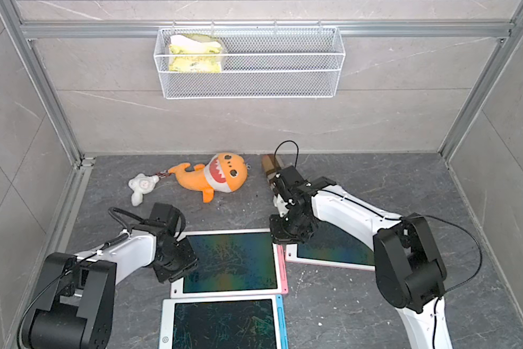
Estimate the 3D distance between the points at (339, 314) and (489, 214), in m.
0.558
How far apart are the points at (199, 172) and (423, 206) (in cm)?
65.0
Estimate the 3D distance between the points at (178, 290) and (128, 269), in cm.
34.5
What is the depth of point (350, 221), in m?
0.674
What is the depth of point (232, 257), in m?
0.994
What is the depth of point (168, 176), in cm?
116.8
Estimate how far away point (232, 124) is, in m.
1.174
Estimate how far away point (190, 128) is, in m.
1.177
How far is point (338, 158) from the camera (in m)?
1.221
